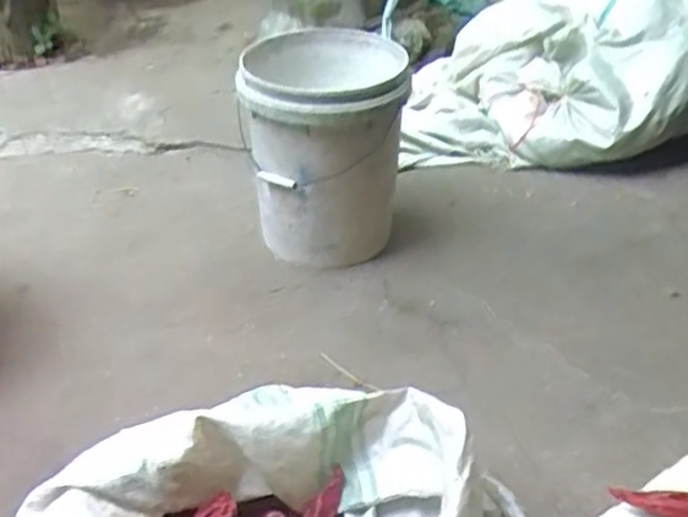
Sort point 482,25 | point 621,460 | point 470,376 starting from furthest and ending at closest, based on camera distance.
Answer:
point 482,25, point 470,376, point 621,460

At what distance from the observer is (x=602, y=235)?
58.27 inches

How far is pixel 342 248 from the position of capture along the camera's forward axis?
4.324 feet

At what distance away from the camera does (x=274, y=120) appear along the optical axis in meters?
1.141

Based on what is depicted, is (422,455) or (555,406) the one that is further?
(555,406)

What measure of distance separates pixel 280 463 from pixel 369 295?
52.1 centimetres

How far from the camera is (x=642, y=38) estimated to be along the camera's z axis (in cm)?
169.1

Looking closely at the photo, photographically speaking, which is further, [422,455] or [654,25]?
[654,25]

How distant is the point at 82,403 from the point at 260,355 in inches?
10.99

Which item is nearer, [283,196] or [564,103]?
[283,196]

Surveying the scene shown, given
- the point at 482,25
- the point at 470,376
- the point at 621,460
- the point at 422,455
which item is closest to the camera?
the point at 422,455

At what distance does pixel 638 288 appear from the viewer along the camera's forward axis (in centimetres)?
134.7

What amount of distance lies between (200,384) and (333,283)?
0.292 m

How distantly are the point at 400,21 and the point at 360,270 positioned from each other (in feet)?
2.634

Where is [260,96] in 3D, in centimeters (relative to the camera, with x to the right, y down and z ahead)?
(-13.6, -26.3, 118.9)

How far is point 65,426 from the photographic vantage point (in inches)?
41.02

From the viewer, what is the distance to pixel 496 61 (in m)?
1.806

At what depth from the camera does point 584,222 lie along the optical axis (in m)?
1.520

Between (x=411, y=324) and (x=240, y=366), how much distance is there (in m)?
0.295

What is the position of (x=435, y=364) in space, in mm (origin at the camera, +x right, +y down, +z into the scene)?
(147, 171, 1183)

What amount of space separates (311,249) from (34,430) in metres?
0.537

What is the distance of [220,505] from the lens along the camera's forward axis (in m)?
0.779

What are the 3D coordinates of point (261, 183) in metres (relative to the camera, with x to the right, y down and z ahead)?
(-0.144, -0.131, 1.278)
